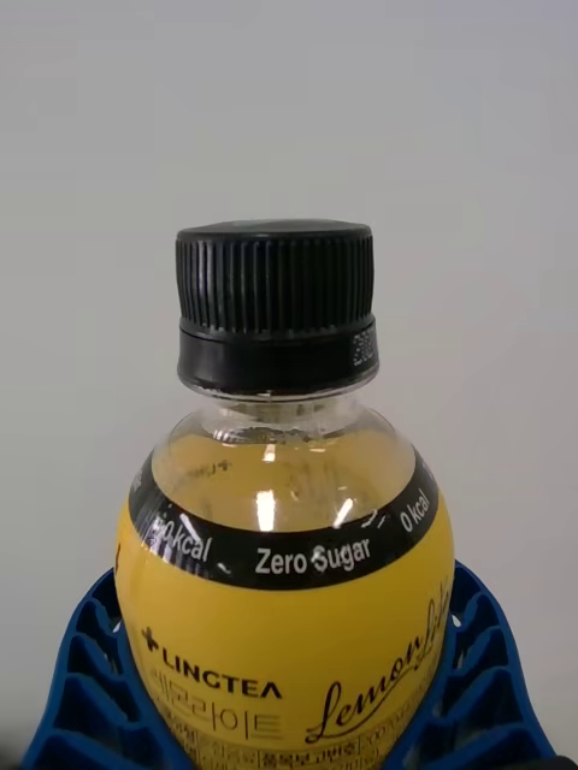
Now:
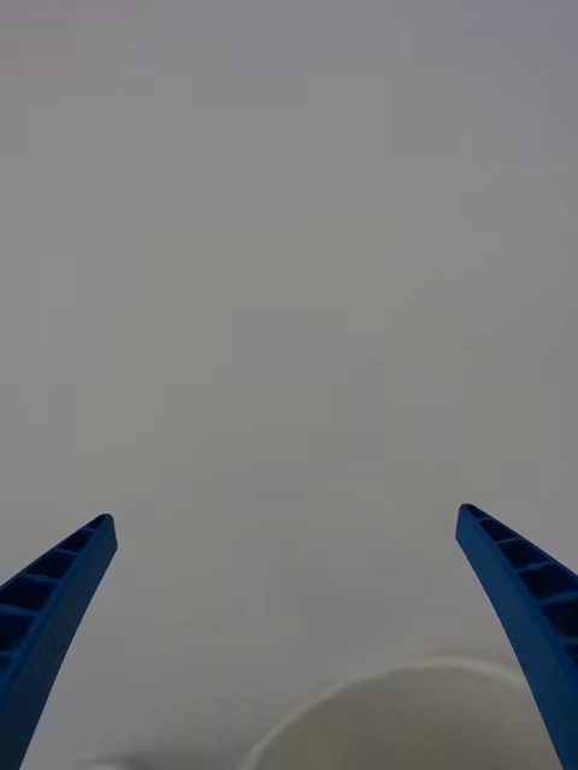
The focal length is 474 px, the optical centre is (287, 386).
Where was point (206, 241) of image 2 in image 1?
[250, 39]
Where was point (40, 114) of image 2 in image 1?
out of view
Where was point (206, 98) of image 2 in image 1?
out of view
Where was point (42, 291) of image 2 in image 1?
out of view
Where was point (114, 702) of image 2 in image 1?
out of view
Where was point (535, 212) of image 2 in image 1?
out of view
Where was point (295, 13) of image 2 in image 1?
out of view
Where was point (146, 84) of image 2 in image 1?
out of view
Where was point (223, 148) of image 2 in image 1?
out of view
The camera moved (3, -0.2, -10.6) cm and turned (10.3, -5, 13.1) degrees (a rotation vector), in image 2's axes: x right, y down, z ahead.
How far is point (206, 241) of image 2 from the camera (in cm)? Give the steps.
Match in image 1: (250, 39)
Lens distortion: small
Without the rotation = (250, 39) rotated by (-10.3, 5, -13.1) degrees = (233, 168)
Parallax in y = 168 - 241 = -73 px
Pixels from centre = 168 - 386 = -218 px
Depth = (focal length * move down - pixels from centre * move ahead) / parallax = (474 * (-0.2) - (-218) * (-10.6)) / (-73) = (-94.8 - 2310.8) / (-73) = -2405.6 / (-73) = 33.0 cm
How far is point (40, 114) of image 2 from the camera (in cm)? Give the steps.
Match in image 1: out of view, so can't triangulate
Depth ≈ 35.1 cm
